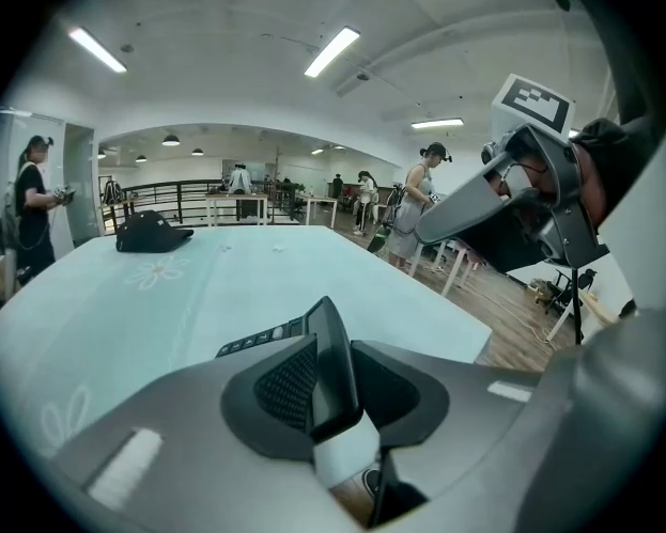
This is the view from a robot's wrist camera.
How far does the camera sit from the spot at pixel column 325, row 186 in meters?
5.88
what depth is the spot at pixel column 346, row 307 at
In meters, please.
0.28
Distance of the spot at pixel column 395, row 170 from the lens in meters?
4.89
